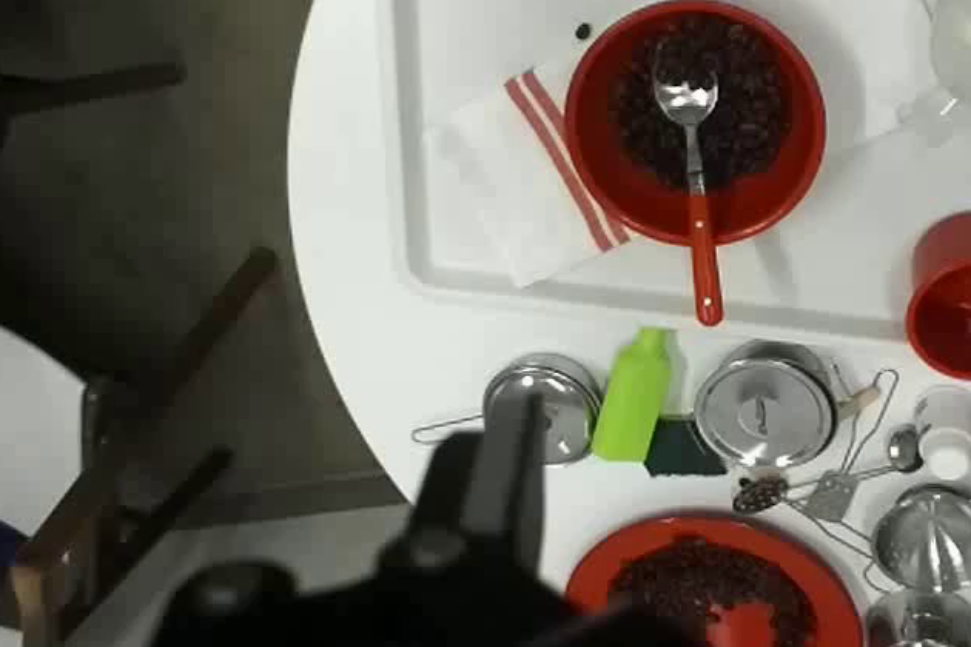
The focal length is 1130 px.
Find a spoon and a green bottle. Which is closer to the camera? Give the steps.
Spoon: pixel (683, 90), depth ≈ 74.1 cm
Green bottle: pixel (641, 372), depth ≈ 85.5 cm
Comparison: 74.1 < 85.5
Answer: spoon
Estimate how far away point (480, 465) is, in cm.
13.5
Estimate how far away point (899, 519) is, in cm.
89.3
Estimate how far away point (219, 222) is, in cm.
187.8
